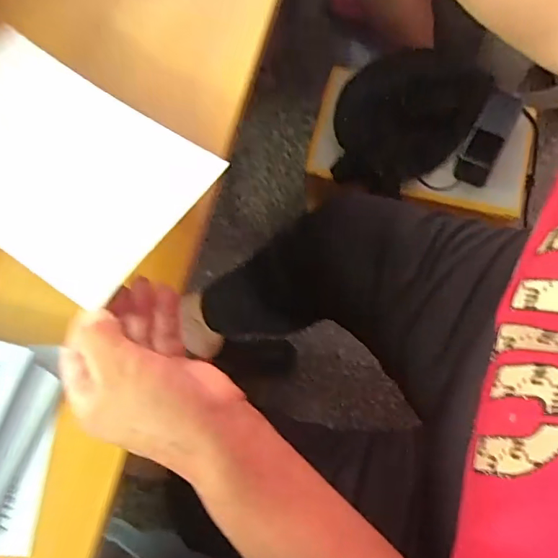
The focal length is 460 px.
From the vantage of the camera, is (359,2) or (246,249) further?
(359,2)

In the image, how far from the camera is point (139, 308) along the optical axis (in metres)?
0.28

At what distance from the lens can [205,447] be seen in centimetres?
21.1

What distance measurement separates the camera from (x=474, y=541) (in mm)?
169

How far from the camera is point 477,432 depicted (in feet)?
0.64

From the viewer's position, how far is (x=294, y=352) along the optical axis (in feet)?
2.80

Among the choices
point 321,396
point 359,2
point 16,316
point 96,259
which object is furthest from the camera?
point 359,2

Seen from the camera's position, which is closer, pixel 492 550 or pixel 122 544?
pixel 492 550

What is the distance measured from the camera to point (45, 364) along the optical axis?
0.29 meters

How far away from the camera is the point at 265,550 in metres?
0.20

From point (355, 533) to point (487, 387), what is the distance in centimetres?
10.2

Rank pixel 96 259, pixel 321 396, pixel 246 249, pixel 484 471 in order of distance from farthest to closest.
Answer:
1. pixel 246 249
2. pixel 321 396
3. pixel 96 259
4. pixel 484 471

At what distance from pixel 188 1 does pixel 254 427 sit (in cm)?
37.2

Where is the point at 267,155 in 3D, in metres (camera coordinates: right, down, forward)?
(-0.017, -0.247, 1.005)

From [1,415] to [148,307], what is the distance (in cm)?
10.3

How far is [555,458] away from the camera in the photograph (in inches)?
5.75

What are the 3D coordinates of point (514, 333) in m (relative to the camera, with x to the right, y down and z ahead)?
(0.111, 0.026, 0.205)

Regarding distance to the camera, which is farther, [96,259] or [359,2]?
[359,2]

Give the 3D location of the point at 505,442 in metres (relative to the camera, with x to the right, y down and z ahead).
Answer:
(0.092, 0.067, 0.172)

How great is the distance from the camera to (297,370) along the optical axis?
841 mm

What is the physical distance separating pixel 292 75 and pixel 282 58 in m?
0.05

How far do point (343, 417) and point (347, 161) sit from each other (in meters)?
0.43

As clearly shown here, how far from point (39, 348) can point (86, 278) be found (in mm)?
64
